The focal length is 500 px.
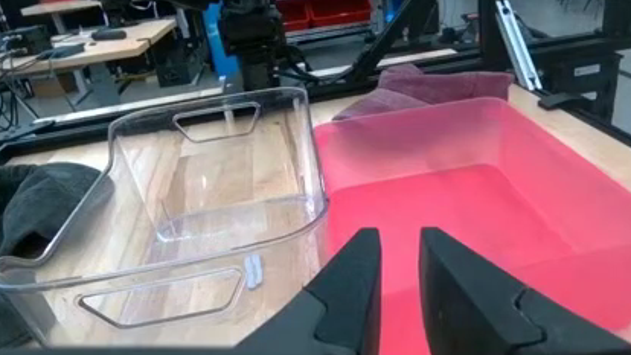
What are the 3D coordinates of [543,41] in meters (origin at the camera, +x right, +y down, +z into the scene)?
(0.373, -0.222, 0.772)

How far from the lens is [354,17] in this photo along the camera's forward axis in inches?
140.83

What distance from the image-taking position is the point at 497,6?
722 mm

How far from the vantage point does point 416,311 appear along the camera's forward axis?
0.264 m

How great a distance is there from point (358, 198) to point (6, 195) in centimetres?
37.4

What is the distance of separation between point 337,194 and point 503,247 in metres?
0.176

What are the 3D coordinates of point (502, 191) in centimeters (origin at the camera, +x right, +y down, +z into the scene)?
(17.7, 1.3, 45.4)

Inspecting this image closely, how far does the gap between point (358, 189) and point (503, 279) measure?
1.386ft

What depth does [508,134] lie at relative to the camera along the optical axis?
18.48 inches

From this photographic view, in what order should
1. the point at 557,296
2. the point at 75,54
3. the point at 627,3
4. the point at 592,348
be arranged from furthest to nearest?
the point at 75,54 > the point at 627,3 > the point at 557,296 > the point at 592,348

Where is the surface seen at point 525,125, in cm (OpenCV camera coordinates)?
(18.9, -4.7, 42.8)

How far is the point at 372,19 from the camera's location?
3.554 metres

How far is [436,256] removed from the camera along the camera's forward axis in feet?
0.289

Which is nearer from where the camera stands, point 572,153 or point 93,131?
point 572,153

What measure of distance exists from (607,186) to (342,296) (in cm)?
30.5

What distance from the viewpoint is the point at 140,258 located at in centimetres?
43.6

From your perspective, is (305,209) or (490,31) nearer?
(305,209)

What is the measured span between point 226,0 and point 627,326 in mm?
480

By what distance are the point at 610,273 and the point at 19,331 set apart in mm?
386

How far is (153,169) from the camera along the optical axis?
0.480 m

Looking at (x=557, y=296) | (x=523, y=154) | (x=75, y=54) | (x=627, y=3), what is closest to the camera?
(x=557, y=296)

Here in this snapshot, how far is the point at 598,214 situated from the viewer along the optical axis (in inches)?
12.65
